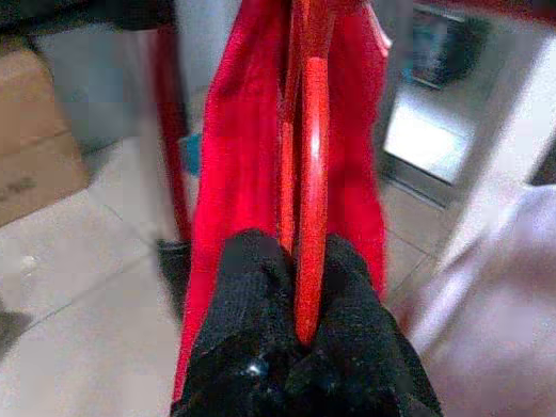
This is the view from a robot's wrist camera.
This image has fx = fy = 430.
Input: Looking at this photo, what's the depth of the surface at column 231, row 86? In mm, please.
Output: 150
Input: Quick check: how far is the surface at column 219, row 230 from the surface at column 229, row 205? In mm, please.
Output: 10
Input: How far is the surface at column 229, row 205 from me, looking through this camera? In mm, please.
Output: 147
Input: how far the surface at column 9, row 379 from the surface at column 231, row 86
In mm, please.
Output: 1027
